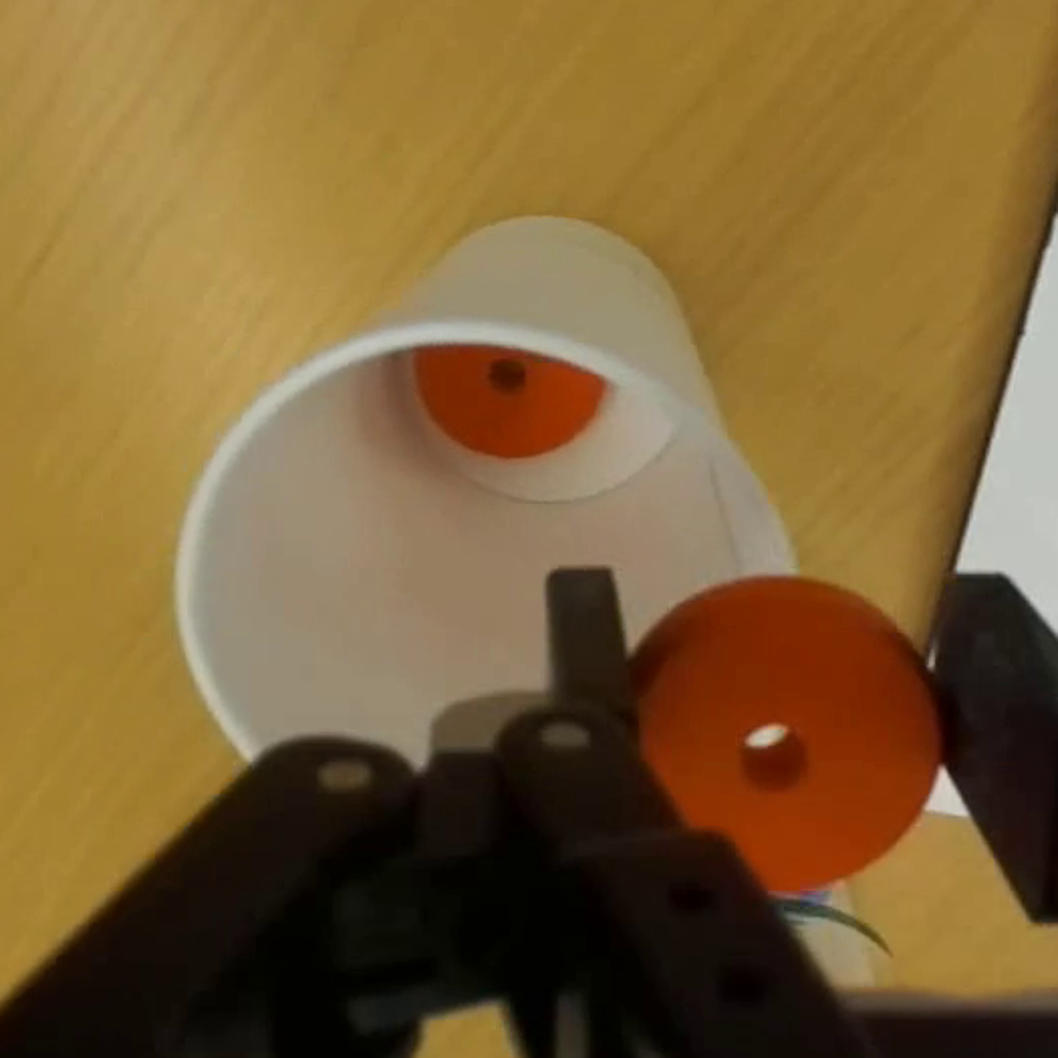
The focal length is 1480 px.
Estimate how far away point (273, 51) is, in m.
0.282
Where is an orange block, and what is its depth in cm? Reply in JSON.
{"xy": [833, 817], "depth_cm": 16.4}
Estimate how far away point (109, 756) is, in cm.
35.8
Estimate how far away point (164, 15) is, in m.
0.282
